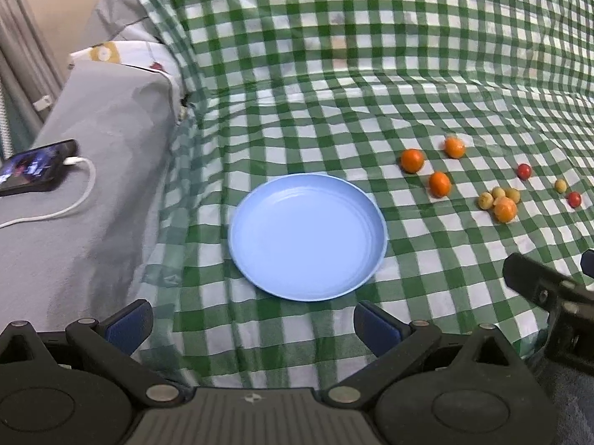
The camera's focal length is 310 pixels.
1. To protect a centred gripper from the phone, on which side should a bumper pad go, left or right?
left
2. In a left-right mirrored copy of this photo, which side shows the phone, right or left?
right
